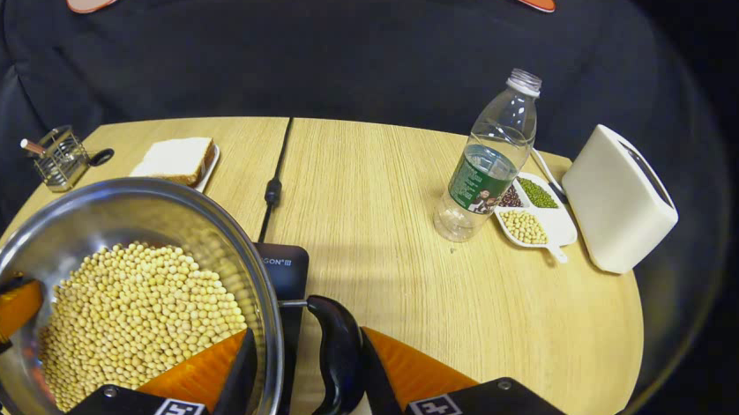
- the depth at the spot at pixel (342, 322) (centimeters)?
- Roughly 12.5 centimeters from the viewpoint.
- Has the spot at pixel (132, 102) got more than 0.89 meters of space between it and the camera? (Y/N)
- N.
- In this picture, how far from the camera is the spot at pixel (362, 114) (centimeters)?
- 49.5 centimeters from the camera.
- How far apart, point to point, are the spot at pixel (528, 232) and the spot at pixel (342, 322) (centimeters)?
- ~30.4 centimeters
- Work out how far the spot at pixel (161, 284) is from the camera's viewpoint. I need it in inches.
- 5.9 inches or so.
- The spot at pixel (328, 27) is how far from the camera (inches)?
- The spot at pixel (328, 27) sits about 13.9 inches away.
